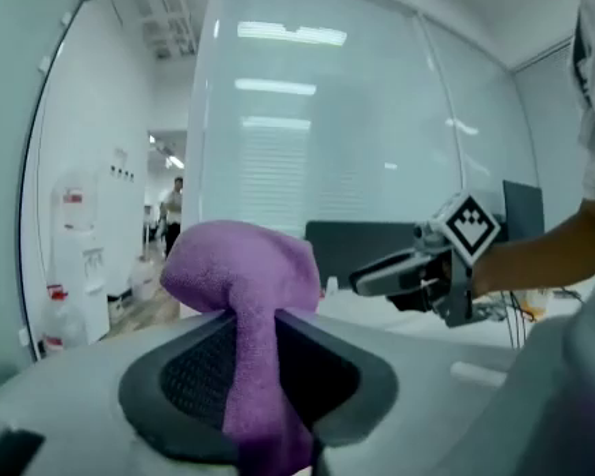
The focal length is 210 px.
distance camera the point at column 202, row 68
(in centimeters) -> About 57.2 cm from the camera.
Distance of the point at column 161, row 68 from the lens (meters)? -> The depth is 1.913 m.
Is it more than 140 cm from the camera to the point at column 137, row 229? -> Yes.
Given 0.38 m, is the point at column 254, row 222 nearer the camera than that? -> No.
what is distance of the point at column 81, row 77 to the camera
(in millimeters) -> The depth is 740 mm.
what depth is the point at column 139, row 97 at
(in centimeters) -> That's 167.4 cm.
